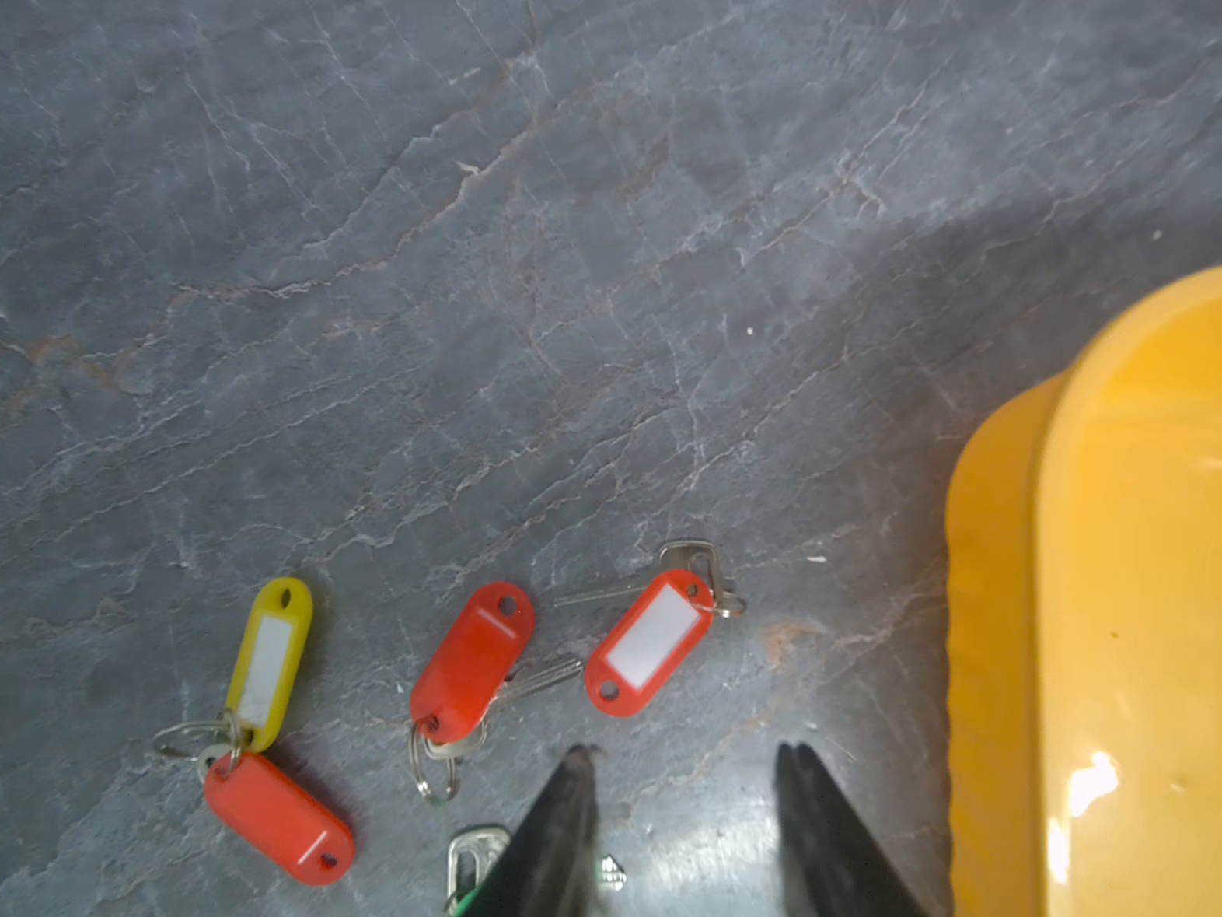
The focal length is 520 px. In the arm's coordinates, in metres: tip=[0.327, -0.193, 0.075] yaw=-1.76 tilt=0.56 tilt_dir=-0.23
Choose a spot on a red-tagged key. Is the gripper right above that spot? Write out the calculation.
Red-tagged key: pixel (667, 624)
Going straight down, the gripper lands at: (681, 667)
Offset right in the image ≈ -0.004 m
Offset up in the image ≈ 0.012 m
Image right, in the arm's axes = (cos(yaw), sin(yaw)) = (cos(-1.76), sin(-1.76)) = (-0.188, -0.982)
Image up, in the arm's axes = (-sin(yaw), cos(yaw)) = (0.982, -0.188)
Move = offset right * image right + offset up * image up = -0.004 * (-0.188, -0.982) + 0.012 * (0.982, -0.188) = (0.013, 0.002) m
Target = tip + move = (0.327, -0.193) + (0.013, 0.002) = (0.340, -0.191) m
Length of the move = sqrt(0.013^2 + 0.002^2) = 0.013 m
Lined up (within 0.02 m)? 0.013 < 0.02, so yes
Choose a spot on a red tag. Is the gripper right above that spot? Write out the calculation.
Red tag: pixel (490, 633)
Going straight down, the gripper lands at: (681, 667)
Offset right in the image ≈ -0.059 m
Offset up in the image ≈ 0.010 m
Image right, in the arm's axes = (cos(yaw), sin(yaw)) = (cos(-1.76), sin(-1.76)) = (-0.188, -0.982)
Image up, in the arm's axes = (-sin(yaw), cos(yaw)) = (0.982, -0.188)
Move = offset right * image right + offset up * image up = -0.059 * (-0.188, -0.982) + 0.010 * (0.982, -0.188) = (0.021, 0.056) m
Target = tip + move = (0.327, -0.193) + (0.021, 0.056) = (0.348, -0.137) m
Length of the move = sqrt(0.021^2 + 0.056^2) = 0.060 m
Lined up (within 0.02 m)? 0.060 >= 0.02, so no
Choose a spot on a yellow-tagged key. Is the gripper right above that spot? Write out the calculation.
Yellow-tagged key: pixel (278, 624)
Going straight down, the gripper lands at: (681, 667)
Offset right in the image ≈ -0.124 m
Offset up in the image ≈ 0.014 m
Image right, in the arm's axes = (cos(yaw), sin(yaw)) = (cos(-1.76), sin(-1.76)) = (-0.188, -0.982)
Image up, in the arm's axes = (-sin(yaw), cos(yaw)) = (0.982, -0.188)
Move = offset right * image right + offset up * image up = -0.124 * (-0.188, -0.982) + 0.014 * (0.982, -0.188) = (0.037, 0.119) m
Target = tip + move = (0.327, -0.193) + (0.037, 0.119) = (0.364, -0.074) m
Length of the move = sqrt(0.037^2 + 0.119^2) = 0.125 m
Lined up (within 0.02 m)? 0.125 >= 0.02, so no
